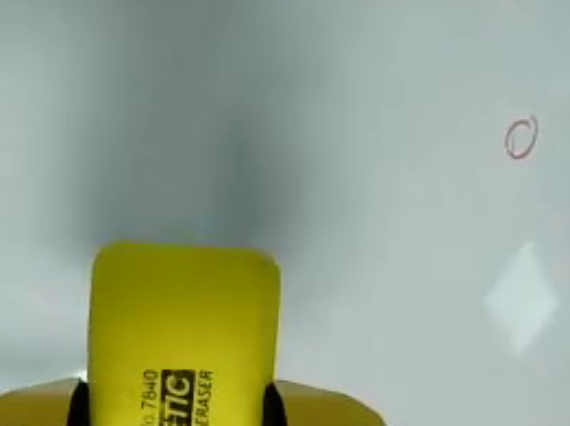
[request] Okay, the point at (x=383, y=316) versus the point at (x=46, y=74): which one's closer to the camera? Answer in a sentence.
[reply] Between the point at (x=46, y=74) and the point at (x=383, y=316), the nearer to the camera turns out to be the point at (x=46, y=74).
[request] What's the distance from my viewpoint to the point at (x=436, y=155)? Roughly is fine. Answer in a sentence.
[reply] In this image, the depth of the point at (x=436, y=155) is roughly 240 millimeters.
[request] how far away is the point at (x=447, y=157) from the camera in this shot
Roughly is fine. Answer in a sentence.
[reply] Looking through the camera, the point at (x=447, y=157) is about 243 millimeters away.
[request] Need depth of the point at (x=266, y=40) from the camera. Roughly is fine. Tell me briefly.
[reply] The point at (x=266, y=40) is at a depth of 211 millimeters.
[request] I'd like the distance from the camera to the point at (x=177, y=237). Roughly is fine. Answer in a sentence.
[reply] The camera sees the point at (x=177, y=237) at a depth of 190 millimeters.
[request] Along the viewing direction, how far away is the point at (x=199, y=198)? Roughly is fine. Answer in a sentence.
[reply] Looking through the camera, the point at (x=199, y=198) is about 195 millimeters away.
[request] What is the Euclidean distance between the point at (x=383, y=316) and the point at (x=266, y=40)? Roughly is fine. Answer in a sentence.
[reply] Taking depth into account, the point at (x=383, y=316) and the point at (x=266, y=40) are 146 millimeters apart.
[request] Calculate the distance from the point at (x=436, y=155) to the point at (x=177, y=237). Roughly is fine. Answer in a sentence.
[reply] The 3D distance between the point at (x=436, y=155) and the point at (x=177, y=237) comes to 144 millimeters.
